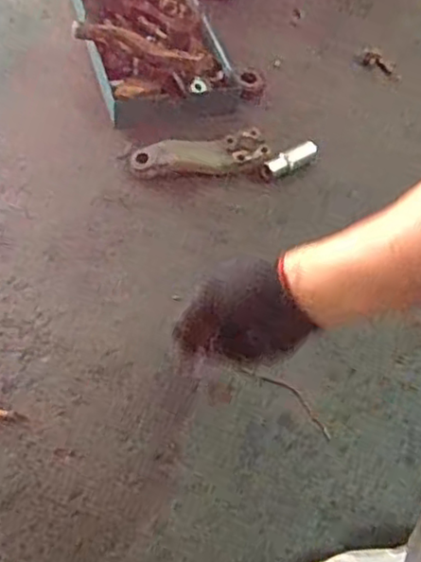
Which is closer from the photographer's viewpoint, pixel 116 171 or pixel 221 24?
pixel 116 171

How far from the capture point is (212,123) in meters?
0.941

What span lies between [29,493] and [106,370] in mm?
146

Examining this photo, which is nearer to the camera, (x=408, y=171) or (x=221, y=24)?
(x=408, y=171)

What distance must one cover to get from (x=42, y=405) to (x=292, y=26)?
0.775 m

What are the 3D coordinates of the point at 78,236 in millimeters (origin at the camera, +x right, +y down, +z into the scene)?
(-162, -55, 797)

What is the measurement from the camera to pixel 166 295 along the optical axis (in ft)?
2.498

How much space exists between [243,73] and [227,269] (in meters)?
0.345

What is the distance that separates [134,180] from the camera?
2.749 feet

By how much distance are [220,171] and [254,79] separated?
0.201 meters

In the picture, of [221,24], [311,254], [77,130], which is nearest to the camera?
[311,254]

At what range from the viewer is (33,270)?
29.99 inches

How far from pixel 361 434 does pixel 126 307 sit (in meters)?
0.289

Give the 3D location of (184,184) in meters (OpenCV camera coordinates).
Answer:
(-0.033, -0.123, 0.845)

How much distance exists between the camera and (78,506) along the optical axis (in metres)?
0.621

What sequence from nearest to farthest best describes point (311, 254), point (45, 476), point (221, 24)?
point (311, 254), point (45, 476), point (221, 24)

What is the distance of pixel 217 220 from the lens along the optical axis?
32.78 inches

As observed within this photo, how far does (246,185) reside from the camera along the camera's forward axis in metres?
0.855

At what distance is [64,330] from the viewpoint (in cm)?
71.8

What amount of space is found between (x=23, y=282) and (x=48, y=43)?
0.451 m

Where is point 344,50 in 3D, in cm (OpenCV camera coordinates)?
(21.5, -37.0, 106.7)

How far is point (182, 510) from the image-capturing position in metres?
0.631

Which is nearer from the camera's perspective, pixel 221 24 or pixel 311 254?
pixel 311 254
